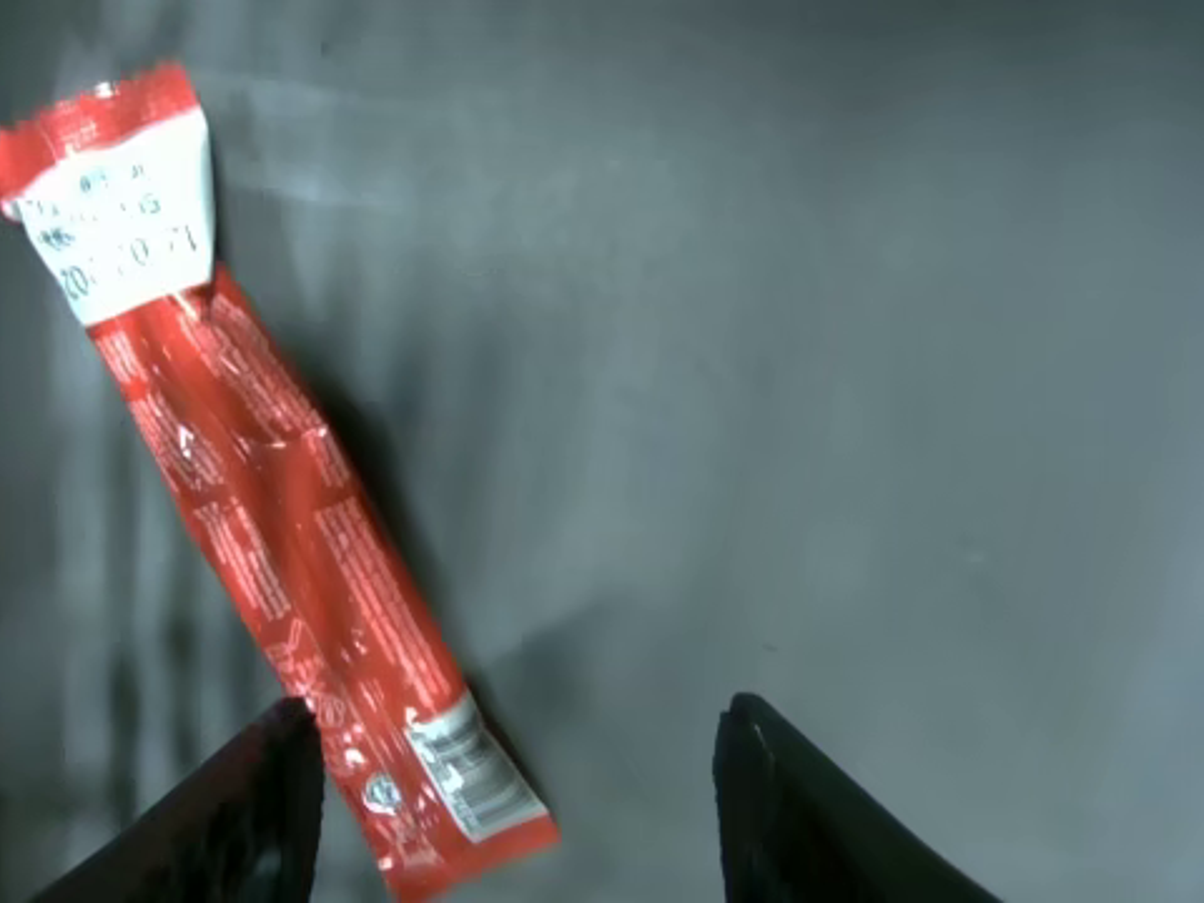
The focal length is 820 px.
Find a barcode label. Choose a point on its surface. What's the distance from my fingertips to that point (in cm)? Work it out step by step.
Where the fingertips would meet: at (516, 741), depth ≈ 9.5 cm
Barcode label: at (490, 801), depth ≈ 14.7 cm
Ahead = object depth - fingertip depth = 14.7 - 9.5 = 5.2 cm
Right of the fingertips ≈ -0.5 cm
Down from the fingertips ≈ 2.9 cm
Distance = √(ahead² + right² + down²) = √(5.2² + (-0.5)² + 2.9²) = 6.0 cm
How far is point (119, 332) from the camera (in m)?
0.120
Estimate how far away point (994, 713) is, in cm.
16.3
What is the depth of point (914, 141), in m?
0.138
